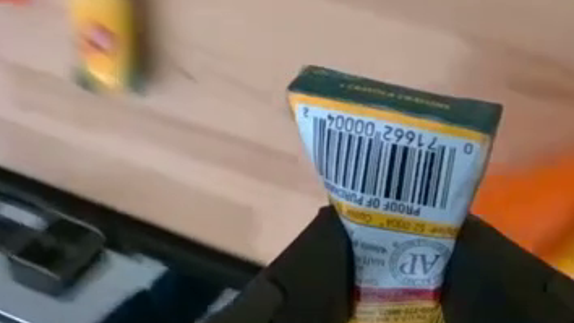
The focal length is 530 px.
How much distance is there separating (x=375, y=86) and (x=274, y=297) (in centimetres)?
3.7

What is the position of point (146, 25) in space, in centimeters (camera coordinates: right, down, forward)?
(-7.6, -7.5, 29.5)

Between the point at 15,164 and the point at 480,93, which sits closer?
the point at 480,93

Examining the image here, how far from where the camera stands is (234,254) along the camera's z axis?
14.22 inches

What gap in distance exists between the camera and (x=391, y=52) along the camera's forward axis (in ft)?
0.817

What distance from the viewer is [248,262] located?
1.186 ft

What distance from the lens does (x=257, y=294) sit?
0.071 meters

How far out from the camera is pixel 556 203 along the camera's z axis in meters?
0.233

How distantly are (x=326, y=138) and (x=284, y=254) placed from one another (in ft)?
0.063

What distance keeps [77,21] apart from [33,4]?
5.7 cm

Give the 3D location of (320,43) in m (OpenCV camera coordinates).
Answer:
(0.017, -0.059, 0.261)

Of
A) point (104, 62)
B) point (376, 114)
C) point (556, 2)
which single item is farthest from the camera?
point (104, 62)

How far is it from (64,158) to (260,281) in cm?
33.6

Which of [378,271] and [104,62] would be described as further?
[104,62]

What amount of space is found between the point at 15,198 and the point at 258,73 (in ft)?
0.750

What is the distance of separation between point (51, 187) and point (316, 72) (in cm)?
35.5

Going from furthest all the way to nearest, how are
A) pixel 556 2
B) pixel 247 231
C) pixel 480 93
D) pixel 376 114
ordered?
pixel 247 231 > pixel 480 93 > pixel 556 2 > pixel 376 114

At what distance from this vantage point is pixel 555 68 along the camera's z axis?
22.3cm

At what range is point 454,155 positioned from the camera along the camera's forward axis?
3.10 inches

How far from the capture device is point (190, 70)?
299 mm

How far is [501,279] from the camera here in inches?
2.74

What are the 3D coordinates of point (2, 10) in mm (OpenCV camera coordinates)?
(-168, -90, 330)

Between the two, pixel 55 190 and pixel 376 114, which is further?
pixel 55 190
